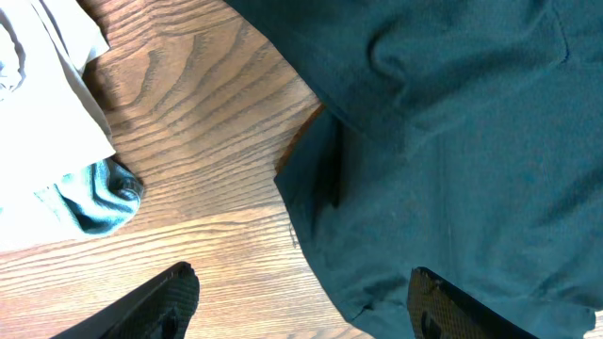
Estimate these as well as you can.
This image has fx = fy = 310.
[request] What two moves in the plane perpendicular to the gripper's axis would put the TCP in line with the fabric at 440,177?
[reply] Right by 9.4 centimeters, then down by 2.3 centimeters.
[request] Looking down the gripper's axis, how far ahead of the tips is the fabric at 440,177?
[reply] Approximately 11.3 centimeters.
